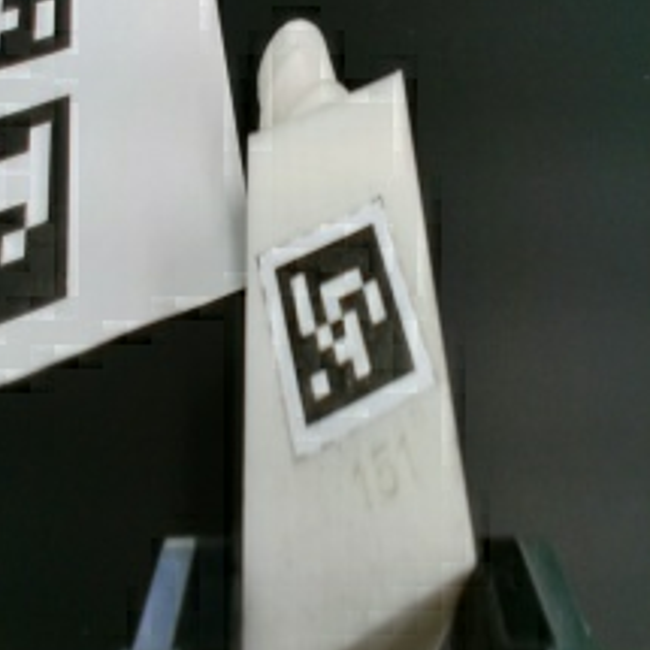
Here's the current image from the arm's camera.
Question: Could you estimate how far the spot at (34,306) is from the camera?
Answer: ~12.9 centimeters

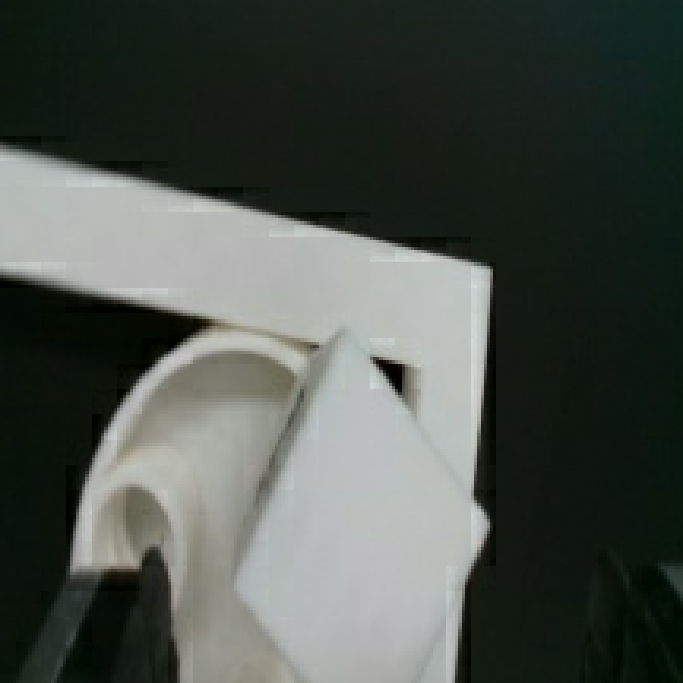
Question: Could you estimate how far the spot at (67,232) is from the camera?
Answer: ~14.4 centimeters

